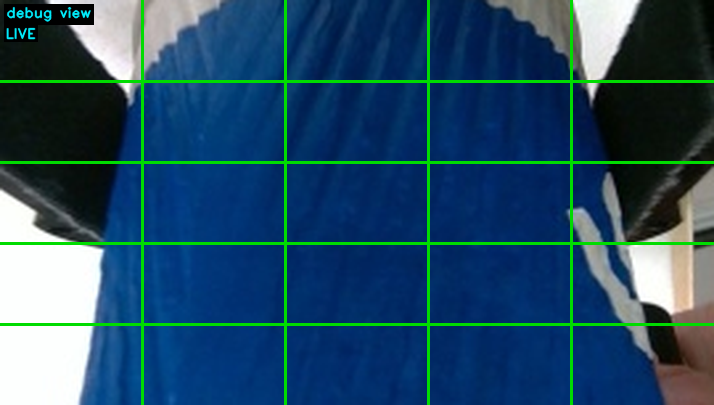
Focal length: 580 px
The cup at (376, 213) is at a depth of 2.6 inches.
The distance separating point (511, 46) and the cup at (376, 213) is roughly 1.1 inches.
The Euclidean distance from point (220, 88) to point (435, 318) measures 1.6 inches.
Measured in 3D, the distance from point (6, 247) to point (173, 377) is 8.9 inches.
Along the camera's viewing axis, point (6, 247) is 9.9 inches out.
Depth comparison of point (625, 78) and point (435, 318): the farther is point (625, 78).
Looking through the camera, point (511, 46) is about 2.9 inches away.
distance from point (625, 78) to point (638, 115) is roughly 0.3 inches
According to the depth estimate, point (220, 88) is 3.1 inches from the camera.
